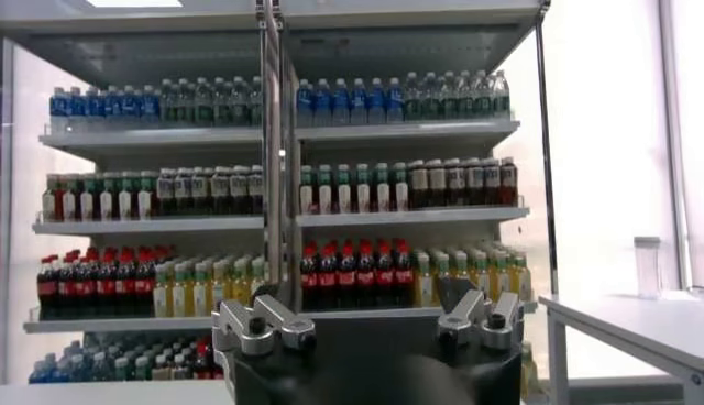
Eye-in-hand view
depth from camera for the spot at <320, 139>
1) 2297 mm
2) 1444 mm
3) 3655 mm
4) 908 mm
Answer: 2
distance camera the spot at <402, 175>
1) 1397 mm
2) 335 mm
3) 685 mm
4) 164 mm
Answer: 1
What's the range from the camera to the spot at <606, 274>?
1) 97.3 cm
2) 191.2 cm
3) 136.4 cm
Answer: 2
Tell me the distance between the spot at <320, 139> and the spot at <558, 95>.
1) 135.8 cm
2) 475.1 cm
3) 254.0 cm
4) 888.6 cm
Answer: 1
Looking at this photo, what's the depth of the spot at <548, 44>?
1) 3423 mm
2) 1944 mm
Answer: 2
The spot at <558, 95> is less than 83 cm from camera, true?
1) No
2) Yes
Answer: 1
